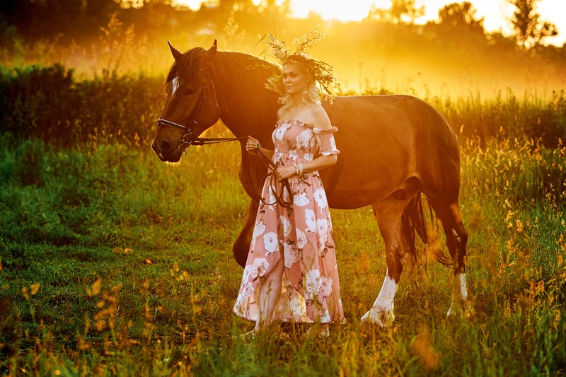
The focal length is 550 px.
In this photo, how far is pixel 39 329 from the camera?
137 inches

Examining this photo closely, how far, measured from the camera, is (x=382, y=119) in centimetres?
464

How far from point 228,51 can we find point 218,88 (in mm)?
309

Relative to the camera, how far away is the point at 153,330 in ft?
14.0

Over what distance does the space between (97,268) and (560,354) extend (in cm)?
444

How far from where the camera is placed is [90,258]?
6219 millimetres

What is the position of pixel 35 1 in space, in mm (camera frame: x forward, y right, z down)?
(28594, -12814, -9716)

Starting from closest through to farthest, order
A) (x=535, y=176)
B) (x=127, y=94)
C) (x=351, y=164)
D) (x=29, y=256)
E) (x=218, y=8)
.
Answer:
(x=351, y=164)
(x=29, y=256)
(x=535, y=176)
(x=127, y=94)
(x=218, y=8)

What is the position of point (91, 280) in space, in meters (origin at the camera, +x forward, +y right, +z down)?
(5.44, -1.89, 0.91)

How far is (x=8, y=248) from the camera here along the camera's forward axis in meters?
6.13

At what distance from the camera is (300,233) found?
147 inches

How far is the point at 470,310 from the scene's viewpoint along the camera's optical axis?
3797 mm

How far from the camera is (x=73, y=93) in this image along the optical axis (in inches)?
424

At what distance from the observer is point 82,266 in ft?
19.4

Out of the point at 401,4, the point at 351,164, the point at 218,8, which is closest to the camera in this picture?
the point at 351,164

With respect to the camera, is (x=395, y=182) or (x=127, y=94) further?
(x=127, y=94)

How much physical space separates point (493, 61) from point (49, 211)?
2478 cm

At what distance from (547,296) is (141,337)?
2911mm

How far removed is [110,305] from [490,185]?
5346 millimetres

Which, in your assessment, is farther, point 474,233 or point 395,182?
point 474,233

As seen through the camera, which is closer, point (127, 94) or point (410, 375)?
point (410, 375)

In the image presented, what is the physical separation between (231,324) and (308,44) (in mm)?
2232

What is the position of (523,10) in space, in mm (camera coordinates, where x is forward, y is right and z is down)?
(34719, 15158, -11174)
